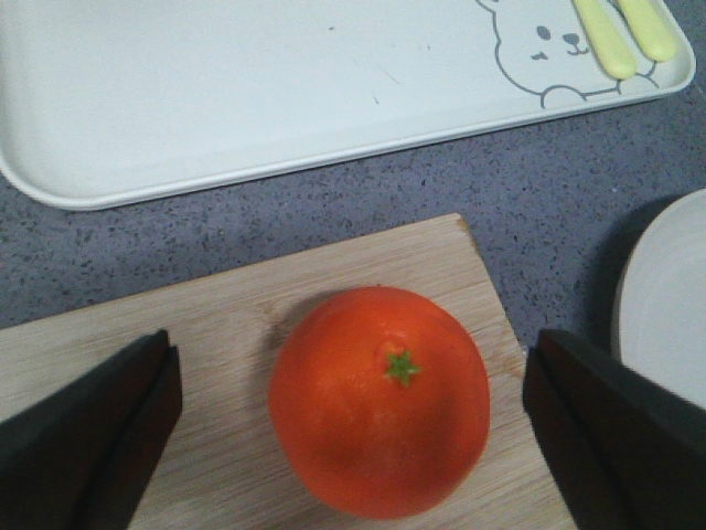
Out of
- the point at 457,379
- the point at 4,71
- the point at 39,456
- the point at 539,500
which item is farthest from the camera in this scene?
the point at 4,71

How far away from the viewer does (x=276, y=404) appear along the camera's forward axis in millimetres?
172

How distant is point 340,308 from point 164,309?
71 millimetres

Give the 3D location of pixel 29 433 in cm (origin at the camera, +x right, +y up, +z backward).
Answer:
(-4.1, -2.4, -6.9)

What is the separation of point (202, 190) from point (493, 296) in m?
0.136

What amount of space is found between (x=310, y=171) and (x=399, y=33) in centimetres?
10.2

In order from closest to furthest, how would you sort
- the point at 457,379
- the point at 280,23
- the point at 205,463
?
the point at 457,379
the point at 205,463
the point at 280,23

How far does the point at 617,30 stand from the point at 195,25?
0.249m

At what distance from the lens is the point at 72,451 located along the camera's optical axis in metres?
0.073

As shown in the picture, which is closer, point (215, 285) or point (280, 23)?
point (215, 285)

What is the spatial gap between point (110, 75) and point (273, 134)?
3.04 inches

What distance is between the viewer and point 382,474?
0.153 metres

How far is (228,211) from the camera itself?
23.9 cm

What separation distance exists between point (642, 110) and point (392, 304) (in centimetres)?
23.9

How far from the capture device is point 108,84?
0.247 metres

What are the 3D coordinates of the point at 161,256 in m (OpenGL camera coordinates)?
(-0.080, -0.007, -0.224)

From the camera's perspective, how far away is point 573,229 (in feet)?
0.919

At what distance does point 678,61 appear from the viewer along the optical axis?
0.333 metres

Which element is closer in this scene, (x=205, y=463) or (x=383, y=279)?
(x=205, y=463)

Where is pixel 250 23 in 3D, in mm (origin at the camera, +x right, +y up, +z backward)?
(-53, 111, -278)

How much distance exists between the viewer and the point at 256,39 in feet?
0.903

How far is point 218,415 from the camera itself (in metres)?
0.194

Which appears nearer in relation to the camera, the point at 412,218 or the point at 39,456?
the point at 39,456
